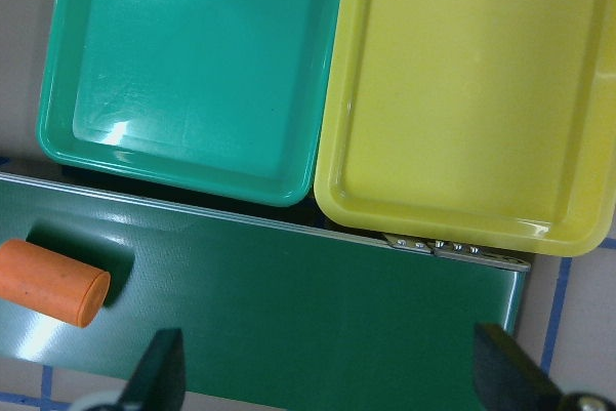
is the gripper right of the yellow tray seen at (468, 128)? No
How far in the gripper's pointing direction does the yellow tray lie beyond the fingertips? 28.6 cm
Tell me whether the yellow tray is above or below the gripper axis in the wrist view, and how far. Up 6.0 cm
